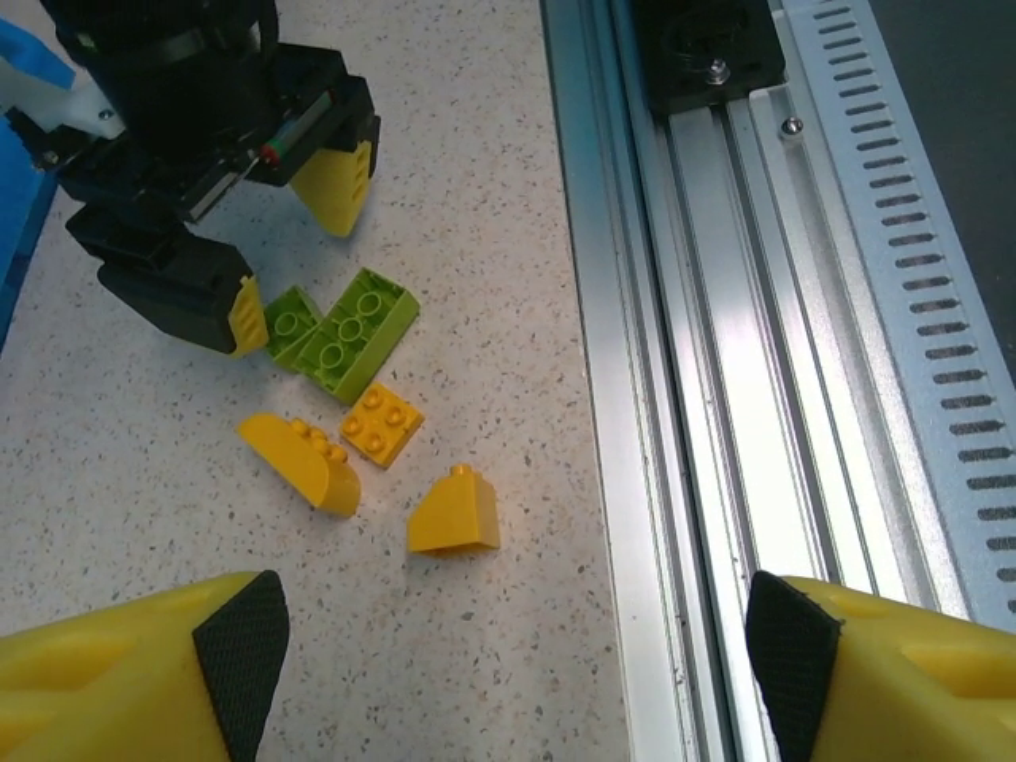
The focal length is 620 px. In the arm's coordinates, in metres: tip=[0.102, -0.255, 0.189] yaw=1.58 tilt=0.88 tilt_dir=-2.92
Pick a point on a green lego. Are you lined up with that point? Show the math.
Green lego: pixel (361, 329)
Where the gripper would land if lowered vertically: (624, 622)
Gap right in the image ≈ -0.119 m
Gap up in the image ≈ 0.135 m
Image right, in the arm's axes = (cos(yaw), sin(yaw)) = (cos(1.58), sin(1.58)) = (-0.009, 1.000)
Image up, in the arm's axes = (-sin(yaw), cos(yaw)) = (-1.000, -0.009)
Move = gap right × image right + gap up × image up = -0.119 × (-0.009, 1.000) + 0.135 × (-1.000, -0.009) = (-0.134, -0.120) m
Target = tip + move = (0.102, -0.255) + (-0.134, -0.120) = (-0.032, -0.375) m
Distance to move = √((-0.134)² + (-0.120)²) = 0.180 m
Lined up (within 0.02 m)? 0.180 ≥ 0.02, so no
